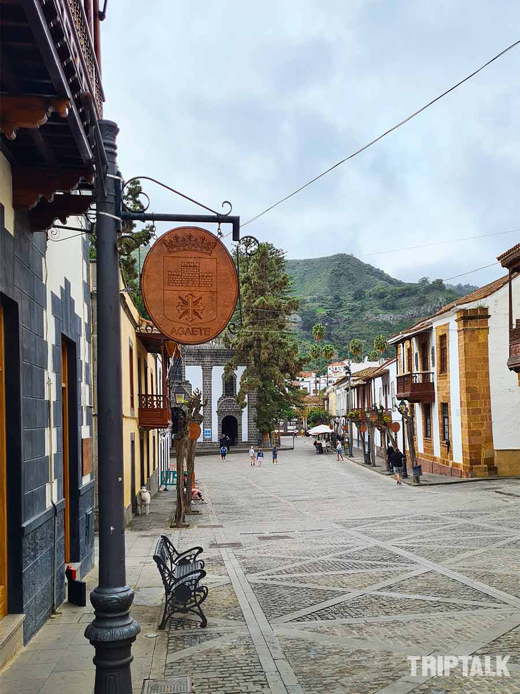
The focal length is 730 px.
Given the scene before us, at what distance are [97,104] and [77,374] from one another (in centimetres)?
477

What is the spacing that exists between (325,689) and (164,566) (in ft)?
9.66

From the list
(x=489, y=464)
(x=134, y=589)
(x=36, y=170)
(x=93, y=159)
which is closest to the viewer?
(x=93, y=159)

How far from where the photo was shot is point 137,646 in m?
7.78

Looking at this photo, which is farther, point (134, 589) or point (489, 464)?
point (489, 464)

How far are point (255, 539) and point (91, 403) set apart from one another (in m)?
5.16

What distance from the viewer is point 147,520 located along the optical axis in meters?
20.2

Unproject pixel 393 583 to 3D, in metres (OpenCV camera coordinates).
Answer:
(1.97, 3.48, 10.73)

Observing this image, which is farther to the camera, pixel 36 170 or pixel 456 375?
pixel 456 375

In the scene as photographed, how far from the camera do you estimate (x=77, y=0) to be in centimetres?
616

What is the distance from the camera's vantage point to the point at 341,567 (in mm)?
12227

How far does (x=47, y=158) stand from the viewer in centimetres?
655

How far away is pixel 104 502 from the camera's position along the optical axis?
489 centimetres

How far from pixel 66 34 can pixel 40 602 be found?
5906mm

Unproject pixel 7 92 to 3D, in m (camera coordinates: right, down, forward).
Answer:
(-1.73, -1.74, 4.98)

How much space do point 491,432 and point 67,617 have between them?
975 inches

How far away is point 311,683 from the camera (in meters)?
6.54

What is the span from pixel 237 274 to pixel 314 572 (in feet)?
22.5

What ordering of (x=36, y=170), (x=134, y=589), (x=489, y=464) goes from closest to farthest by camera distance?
(x=36, y=170), (x=134, y=589), (x=489, y=464)

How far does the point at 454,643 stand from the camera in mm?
7594

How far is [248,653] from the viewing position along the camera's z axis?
7.42 meters

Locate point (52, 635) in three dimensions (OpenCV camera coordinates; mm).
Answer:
(-2219, 3092, 7793)

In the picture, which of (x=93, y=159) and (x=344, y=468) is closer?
(x=93, y=159)
